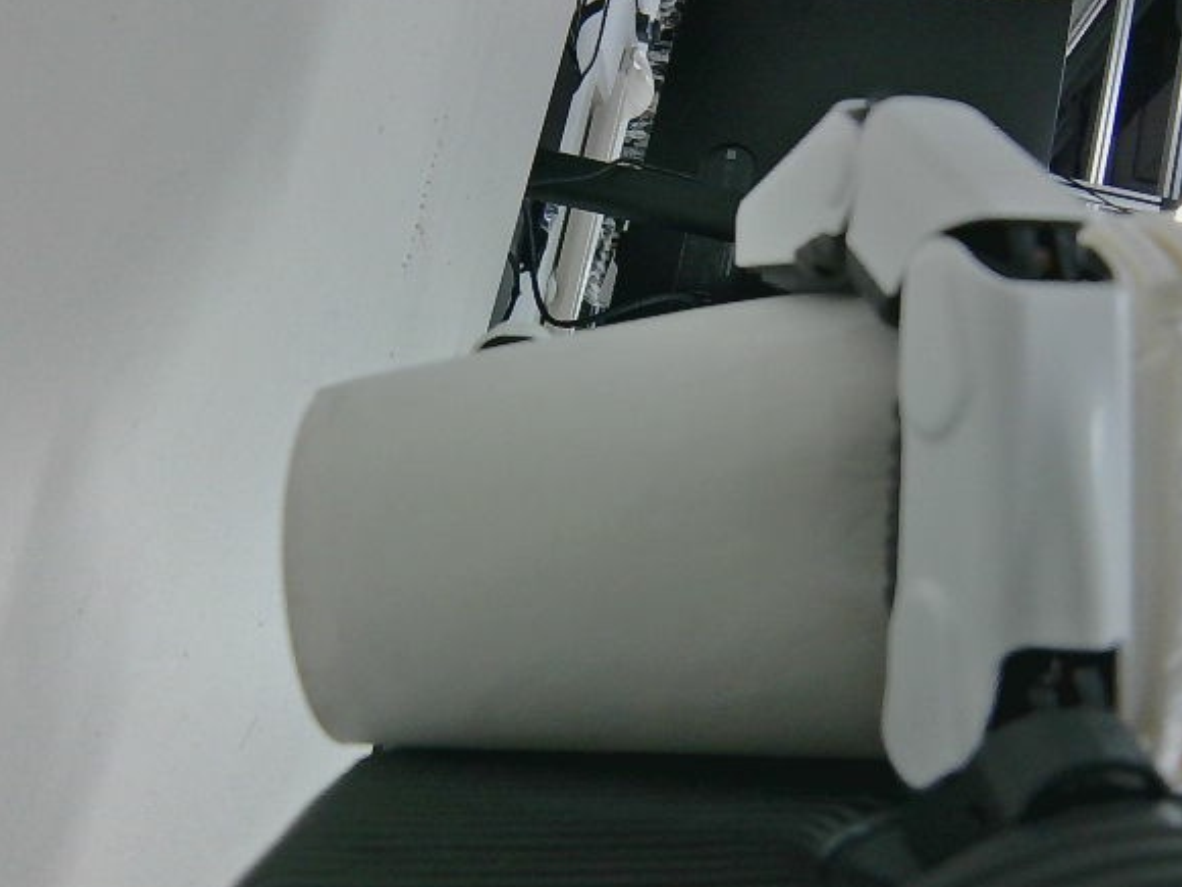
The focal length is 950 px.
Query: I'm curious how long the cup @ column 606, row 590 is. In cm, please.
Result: It comes to about 7.5 cm.
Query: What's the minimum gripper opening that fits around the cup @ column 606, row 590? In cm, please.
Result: Somewhere near 5.3 cm.
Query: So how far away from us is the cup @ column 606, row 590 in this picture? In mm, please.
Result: It's about 108 mm away.
